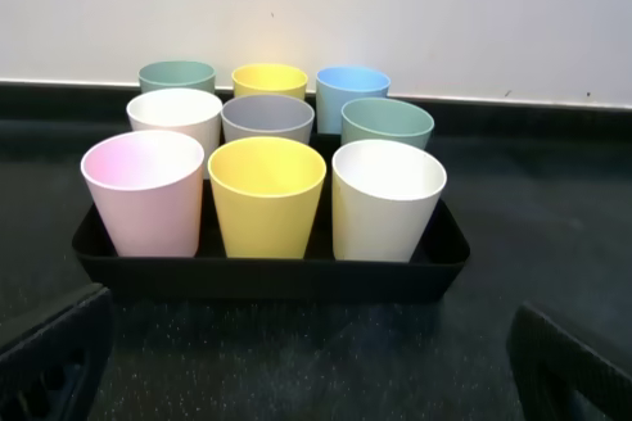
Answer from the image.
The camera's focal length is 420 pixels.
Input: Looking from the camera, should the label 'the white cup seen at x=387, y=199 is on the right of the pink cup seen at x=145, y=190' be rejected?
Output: no
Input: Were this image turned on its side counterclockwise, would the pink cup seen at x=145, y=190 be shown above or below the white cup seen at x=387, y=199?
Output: below
